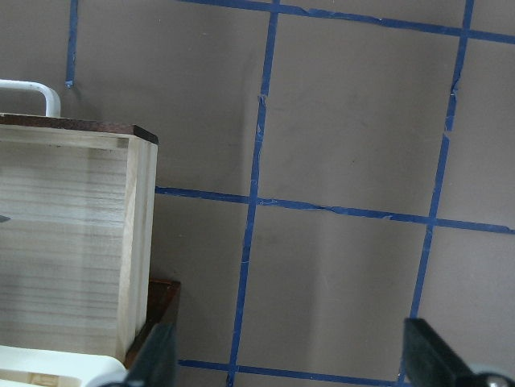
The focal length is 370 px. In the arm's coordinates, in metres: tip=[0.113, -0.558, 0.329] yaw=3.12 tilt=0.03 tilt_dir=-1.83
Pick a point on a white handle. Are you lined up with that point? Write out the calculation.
White handle: at (52, 98)
Spot straight below the gripper: (267, 216)
Gap right in the picture ≈ -0.197 m
Gap up in the picture ≈ 0.134 m
Picture right, in the arm's axes = (cos(yaw), sin(yaw)) = (cos(3.12), sin(3.12)) = (-1.000, 0.022)
Picture up, in the arm's axes = (-sin(yaw), cos(yaw)) = (-0.022, -1.000)
Move = gap right × picture right + gap up × picture up = -0.197 × (-1.000, 0.022) + 0.134 × (-0.022, -1.000) = (0.194, -0.138) m
Target = tip + move = (0.113, -0.558) + (0.194, -0.138) = (0.307, -0.696) m
Length of the move = √(0.194² + (-0.138)²) = 0.238 m
Lined up (within 0.02 m)? 0.238 ≥ 0.02, so no
